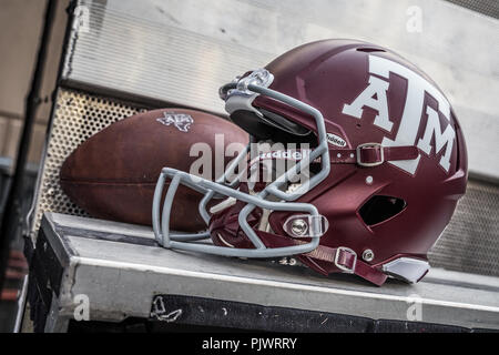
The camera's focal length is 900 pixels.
Question: How far do you reckon the helmet ear hole near (380, 209) is from the brown football near (140, 164)? Roughly is fine. Spell it out.
Answer: twenty-nine centimetres

Question: Estimate depth: the spot at pixel (337, 231). Roughly is fine. Spell it out.
Answer: ninety centimetres

Question: For this image, determine the depth of the brown football near (140, 164). Roughly is fine. Spell it out.
Answer: one hundred five centimetres

Question: camera to the maroon football helmet near (346, 162) distance pls
Roughly is fine. Spell it out.
Answer: eighty-nine centimetres

